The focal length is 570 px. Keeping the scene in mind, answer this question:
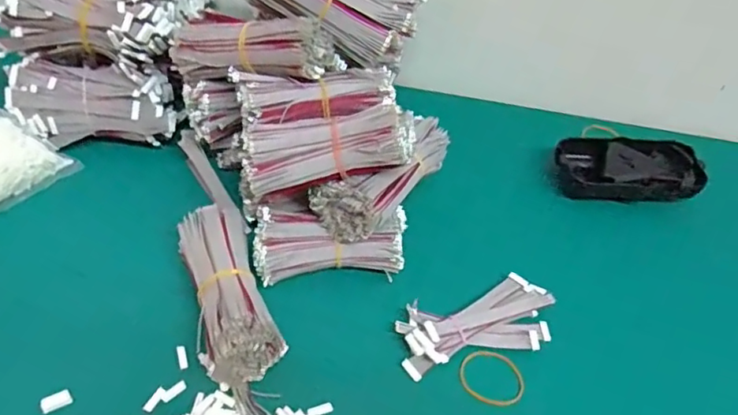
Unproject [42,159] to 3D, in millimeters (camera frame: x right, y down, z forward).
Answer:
(-230, -34, 402)

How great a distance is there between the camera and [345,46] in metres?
0.365

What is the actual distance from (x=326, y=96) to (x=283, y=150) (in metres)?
0.054

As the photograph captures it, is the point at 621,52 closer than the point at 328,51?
No

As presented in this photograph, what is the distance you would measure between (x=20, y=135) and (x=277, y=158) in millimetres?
201

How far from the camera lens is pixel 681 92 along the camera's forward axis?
525 mm

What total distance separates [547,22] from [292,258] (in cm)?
33.8

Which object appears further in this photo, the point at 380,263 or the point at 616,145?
the point at 616,145

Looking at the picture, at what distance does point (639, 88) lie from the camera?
0.532 meters

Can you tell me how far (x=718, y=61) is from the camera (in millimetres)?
513

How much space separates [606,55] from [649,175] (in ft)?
0.468

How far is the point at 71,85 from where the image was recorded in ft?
1.342

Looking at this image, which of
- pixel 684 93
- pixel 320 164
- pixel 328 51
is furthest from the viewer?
pixel 684 93

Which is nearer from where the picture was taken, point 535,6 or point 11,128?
point 11,128

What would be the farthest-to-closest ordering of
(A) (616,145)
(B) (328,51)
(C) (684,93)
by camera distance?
(C) (684,93)
(A) (616,145)
(B) (328,51)

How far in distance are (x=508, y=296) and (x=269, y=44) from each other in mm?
221

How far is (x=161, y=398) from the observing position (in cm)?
31.4

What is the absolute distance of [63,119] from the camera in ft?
1.358

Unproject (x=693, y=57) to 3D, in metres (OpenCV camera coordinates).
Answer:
(0.294, -0.136, 0.515)

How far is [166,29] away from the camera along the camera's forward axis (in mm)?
402

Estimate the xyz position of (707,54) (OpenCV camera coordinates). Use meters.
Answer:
(0.305, -0.137, 0.511)

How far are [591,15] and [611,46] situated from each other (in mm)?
34

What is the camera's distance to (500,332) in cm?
35.4
